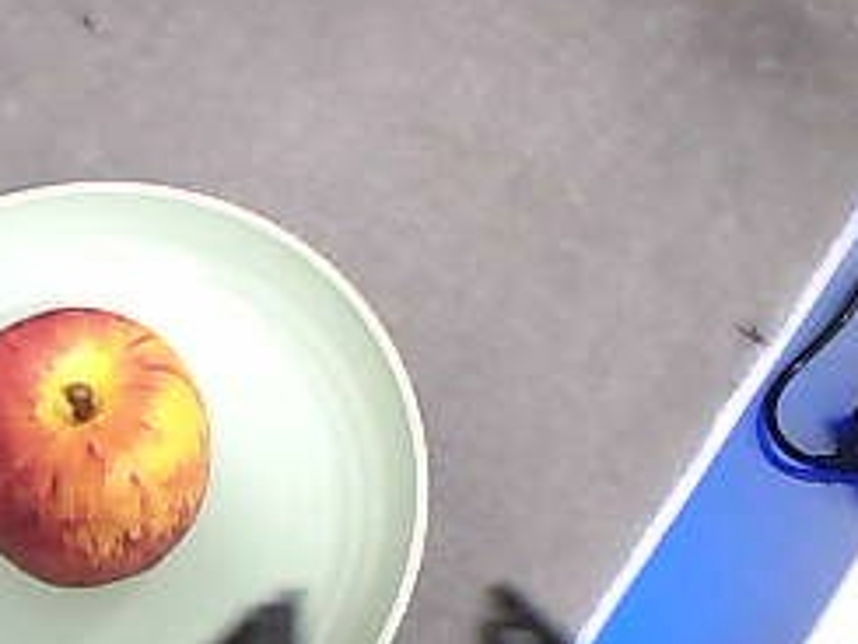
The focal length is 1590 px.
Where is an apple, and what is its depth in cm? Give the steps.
Location: (71, 414)
Edges: (78, 309), (78, 586)
Size in the image = 586 - 309 = 277 px
Real size: about 7.4 cm
Depth = focal length * real size / size in the image = 1590 * 7.4 / 277 = 42.5 cm
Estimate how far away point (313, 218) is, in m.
0.518
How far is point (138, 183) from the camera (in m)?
0.499
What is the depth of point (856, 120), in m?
0.531
